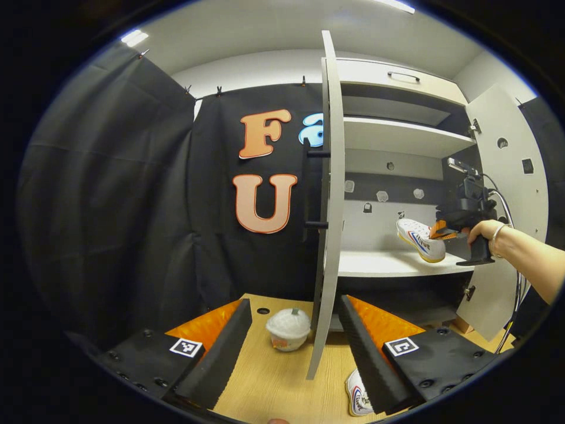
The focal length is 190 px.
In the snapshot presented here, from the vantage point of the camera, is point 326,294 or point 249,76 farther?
point 249,76

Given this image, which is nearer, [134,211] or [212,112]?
[134,211]

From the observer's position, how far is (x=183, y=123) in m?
0.923

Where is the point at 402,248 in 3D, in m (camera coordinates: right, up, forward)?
(0.476, -0.167, 0.629)

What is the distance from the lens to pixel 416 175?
61.8 centimetres

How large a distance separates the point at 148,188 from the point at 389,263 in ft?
3.283

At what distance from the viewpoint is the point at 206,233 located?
90.7cm

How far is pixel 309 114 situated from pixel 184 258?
1.059 meters

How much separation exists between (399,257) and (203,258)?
87.2 centimetres

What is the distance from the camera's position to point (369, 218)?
0.662m

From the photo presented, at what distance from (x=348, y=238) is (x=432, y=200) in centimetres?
42.0

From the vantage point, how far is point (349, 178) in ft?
2.229

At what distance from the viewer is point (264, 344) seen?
474 millimetres

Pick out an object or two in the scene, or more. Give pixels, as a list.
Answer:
- counter [283,383]

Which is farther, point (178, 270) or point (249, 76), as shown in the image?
point (249, 76)

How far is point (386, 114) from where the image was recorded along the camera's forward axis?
2.047 feet

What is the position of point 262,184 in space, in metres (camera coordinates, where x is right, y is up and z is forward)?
(-0.095, 0.152, 0.890)

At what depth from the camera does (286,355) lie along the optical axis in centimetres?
41.9
